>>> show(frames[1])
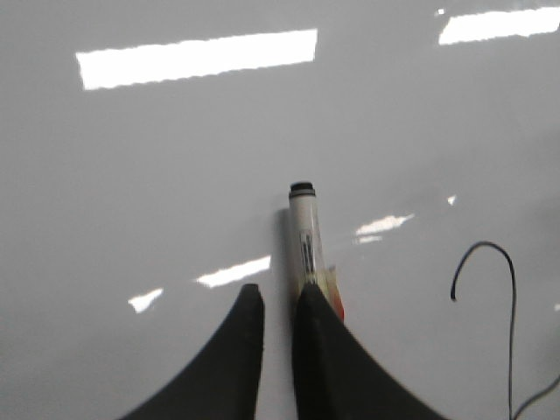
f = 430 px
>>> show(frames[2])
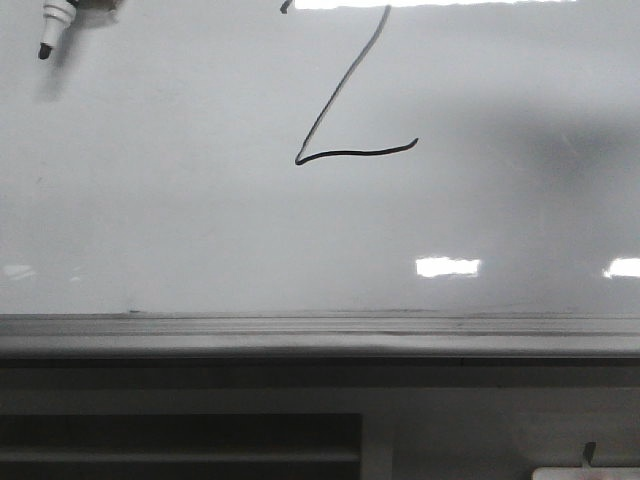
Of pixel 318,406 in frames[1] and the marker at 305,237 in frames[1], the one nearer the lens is pixel 318,406 in frames[1].
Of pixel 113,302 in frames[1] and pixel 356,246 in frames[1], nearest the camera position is pixel 113,302 in frames[1].
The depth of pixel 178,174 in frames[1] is 234 mm.
